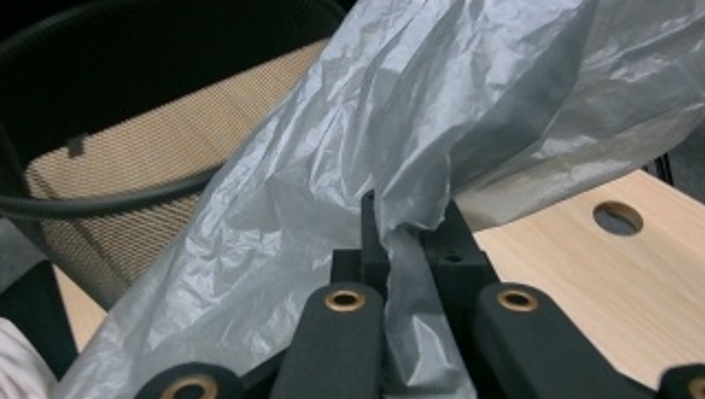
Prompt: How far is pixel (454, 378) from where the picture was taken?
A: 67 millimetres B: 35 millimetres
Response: A

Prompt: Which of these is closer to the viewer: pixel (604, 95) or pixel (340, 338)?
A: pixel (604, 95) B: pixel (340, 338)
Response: B

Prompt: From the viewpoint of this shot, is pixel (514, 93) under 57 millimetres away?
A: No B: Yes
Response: A

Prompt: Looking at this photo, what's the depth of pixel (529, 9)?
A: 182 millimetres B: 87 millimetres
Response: B

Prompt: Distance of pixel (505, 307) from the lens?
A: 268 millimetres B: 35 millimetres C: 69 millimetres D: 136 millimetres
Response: C

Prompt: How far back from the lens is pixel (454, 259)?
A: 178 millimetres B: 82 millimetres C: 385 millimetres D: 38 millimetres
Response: B

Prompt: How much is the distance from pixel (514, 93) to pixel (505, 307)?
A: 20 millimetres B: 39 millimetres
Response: B

